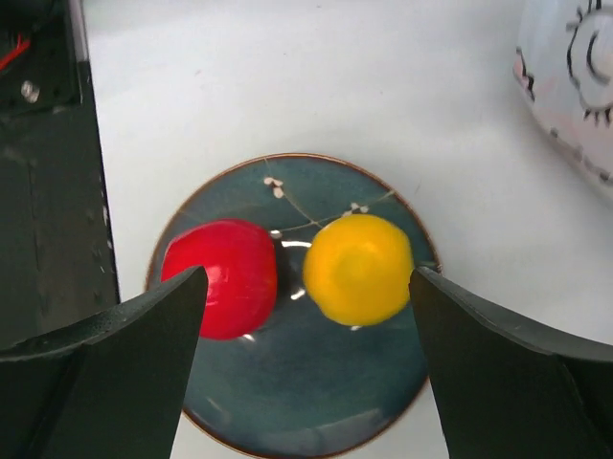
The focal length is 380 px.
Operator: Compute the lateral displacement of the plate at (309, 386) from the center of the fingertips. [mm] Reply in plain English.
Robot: The left-right offset of the plate at (309, 386) with respect to the end effector is 3 millimetres right.
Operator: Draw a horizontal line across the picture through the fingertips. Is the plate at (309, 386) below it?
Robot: Yes.
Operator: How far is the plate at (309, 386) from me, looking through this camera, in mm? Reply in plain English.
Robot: The estimated depth of the plate at (309, 386) from the camera is 273 millimetres.
